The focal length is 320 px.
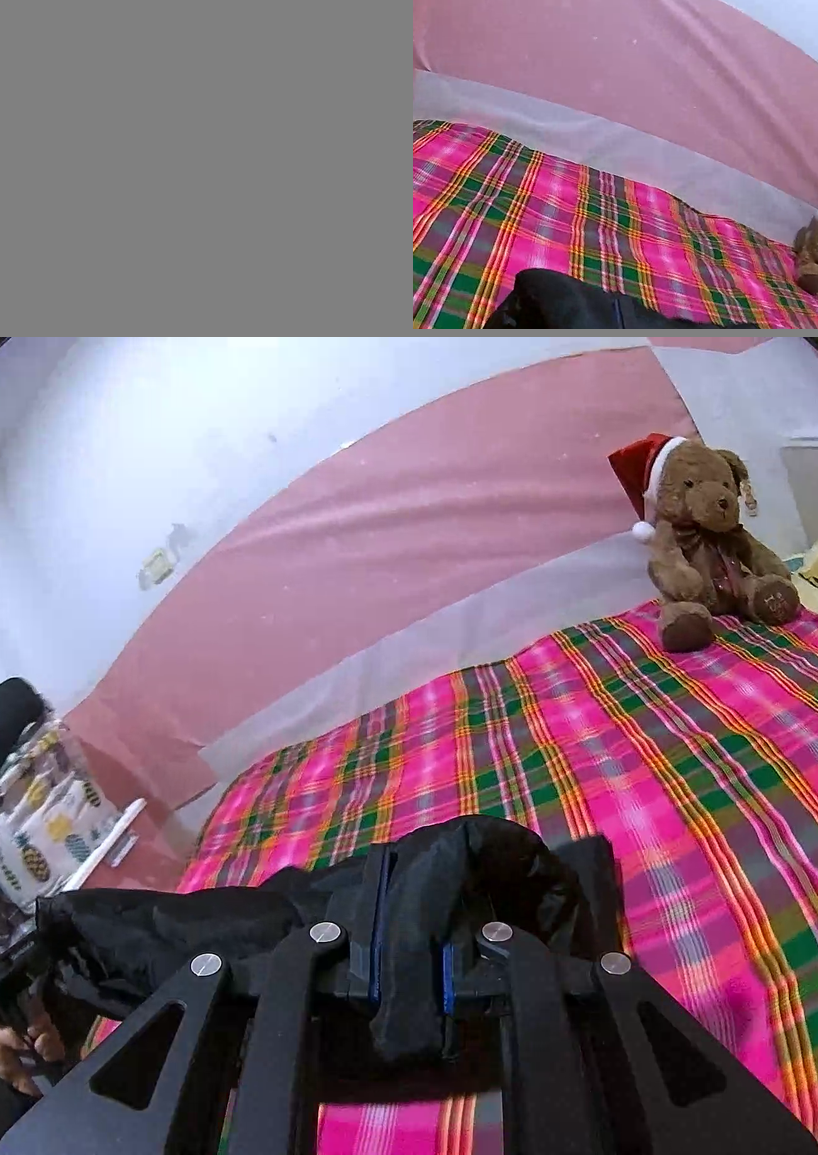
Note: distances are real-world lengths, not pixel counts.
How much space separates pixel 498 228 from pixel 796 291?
0.824 metres

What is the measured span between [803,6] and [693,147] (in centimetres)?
61.7

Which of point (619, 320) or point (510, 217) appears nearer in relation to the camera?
point (619, 320)

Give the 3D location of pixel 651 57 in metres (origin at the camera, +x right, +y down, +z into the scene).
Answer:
(0.102, -0.300, 0.867)

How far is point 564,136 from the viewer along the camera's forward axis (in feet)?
3.023

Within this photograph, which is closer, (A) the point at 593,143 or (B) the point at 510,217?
(B) the point at 510,217

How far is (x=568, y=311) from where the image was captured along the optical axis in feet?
0.327

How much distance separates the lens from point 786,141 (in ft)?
3.129

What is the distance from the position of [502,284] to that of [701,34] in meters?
0.809

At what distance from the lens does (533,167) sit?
31.26 inches

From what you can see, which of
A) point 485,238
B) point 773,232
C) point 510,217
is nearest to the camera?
point 485,238

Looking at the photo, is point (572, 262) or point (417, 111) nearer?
point (572, 262)

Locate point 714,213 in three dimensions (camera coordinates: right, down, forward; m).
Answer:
(0.326, 0.152, 1.021)

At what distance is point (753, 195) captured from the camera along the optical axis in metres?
1.007

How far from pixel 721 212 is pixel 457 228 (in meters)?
0.820

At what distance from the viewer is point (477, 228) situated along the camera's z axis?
0.499m

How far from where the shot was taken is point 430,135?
28.27 inches

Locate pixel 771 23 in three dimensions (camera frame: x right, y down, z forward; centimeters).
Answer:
(47.3, -44.8, 84.3)

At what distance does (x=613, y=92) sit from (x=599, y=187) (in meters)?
0.269

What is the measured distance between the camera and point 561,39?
2.753ft

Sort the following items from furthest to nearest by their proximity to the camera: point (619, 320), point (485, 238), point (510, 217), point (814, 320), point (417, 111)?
point (417, 111), point (814, 320), point (510, 217), point (485, 238), point (619, 320)

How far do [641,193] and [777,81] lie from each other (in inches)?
21.94

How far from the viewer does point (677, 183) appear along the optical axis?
3.229ft
